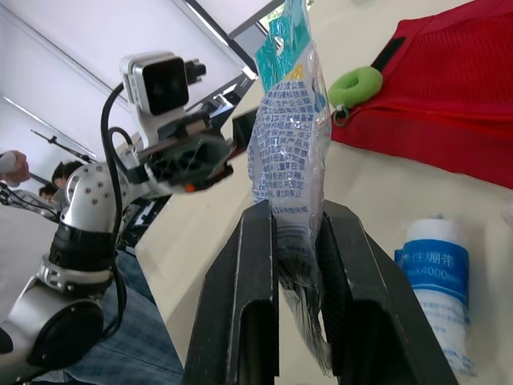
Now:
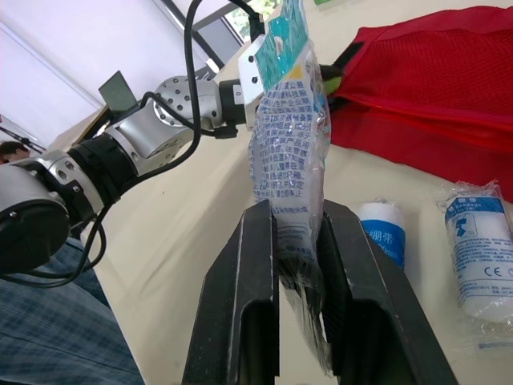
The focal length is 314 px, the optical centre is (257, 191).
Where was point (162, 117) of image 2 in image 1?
moved
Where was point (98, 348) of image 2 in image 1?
[159, 353]
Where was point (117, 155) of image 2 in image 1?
moved
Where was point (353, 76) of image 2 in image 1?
[397, 75]
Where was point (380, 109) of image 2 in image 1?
[430, 112]
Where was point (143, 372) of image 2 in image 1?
out of view
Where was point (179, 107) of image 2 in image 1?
moved
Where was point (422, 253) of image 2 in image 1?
[490, 275]
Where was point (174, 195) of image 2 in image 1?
[219, 208]
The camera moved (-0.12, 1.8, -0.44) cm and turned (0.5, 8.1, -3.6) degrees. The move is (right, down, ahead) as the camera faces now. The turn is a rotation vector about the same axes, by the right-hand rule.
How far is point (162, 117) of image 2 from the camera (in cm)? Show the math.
Same point in image 1: it moved, so can't triangulate
Depth by eye ≈ 30.7 cm
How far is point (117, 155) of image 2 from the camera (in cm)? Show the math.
Same point in image 1: it moved, so can't triangulate
Depth by eye ≈ 29.3 cm
